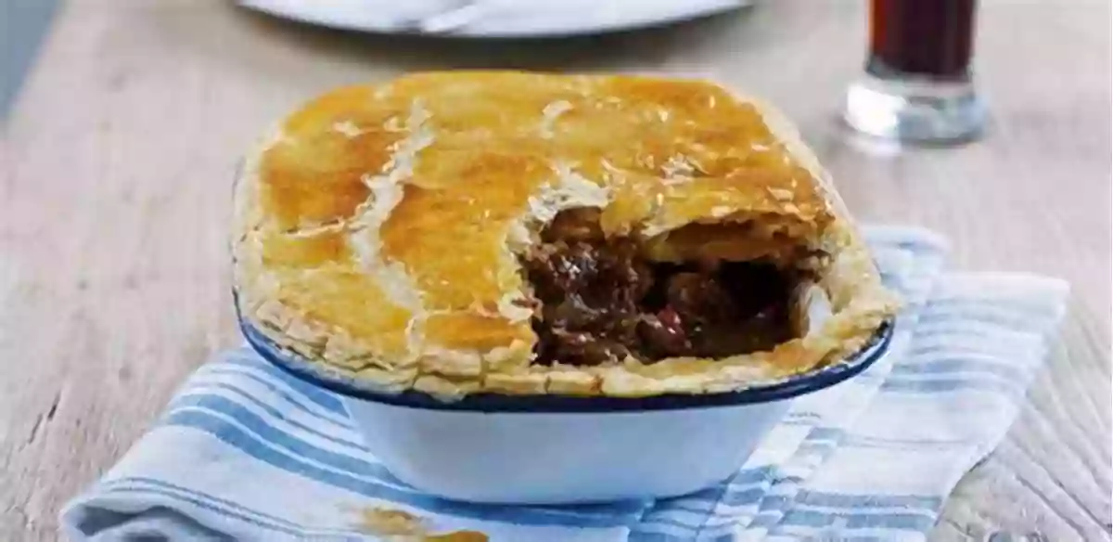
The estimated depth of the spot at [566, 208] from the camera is 68.3cm.
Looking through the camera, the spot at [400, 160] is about 70.8cm away.
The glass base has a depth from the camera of 95.5cm.
